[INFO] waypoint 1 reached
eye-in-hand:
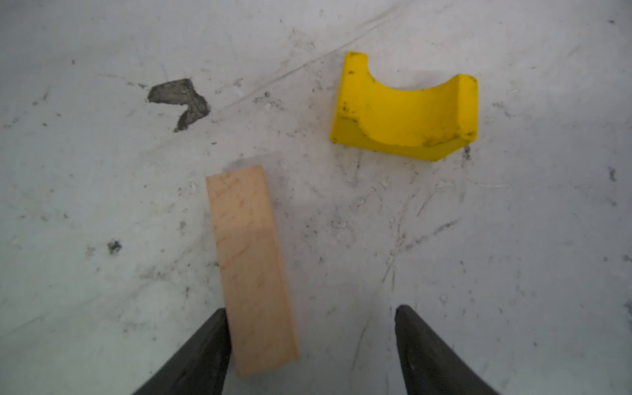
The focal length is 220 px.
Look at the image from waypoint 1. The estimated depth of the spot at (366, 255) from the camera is 10.8 cm.
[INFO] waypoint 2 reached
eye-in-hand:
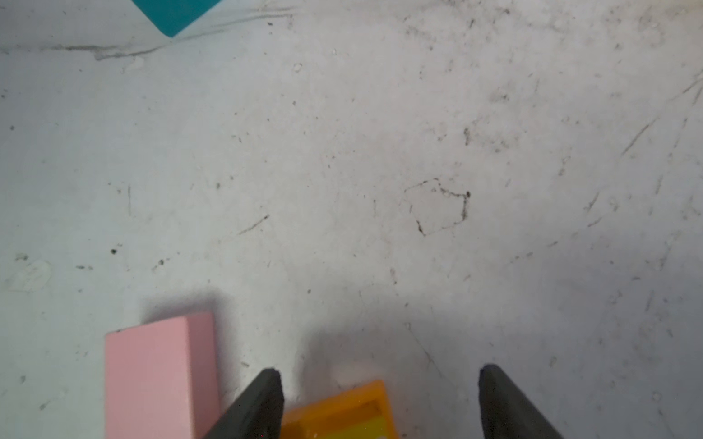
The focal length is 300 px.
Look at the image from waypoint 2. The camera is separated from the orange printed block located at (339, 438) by 9.2 cm.
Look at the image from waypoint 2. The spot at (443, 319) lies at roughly 10.9 cm from the camera.
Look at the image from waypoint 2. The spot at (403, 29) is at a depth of 13.2 cm.
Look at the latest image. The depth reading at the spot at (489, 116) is 12.0 cm.
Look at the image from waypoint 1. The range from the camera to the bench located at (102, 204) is 10.5 cm.
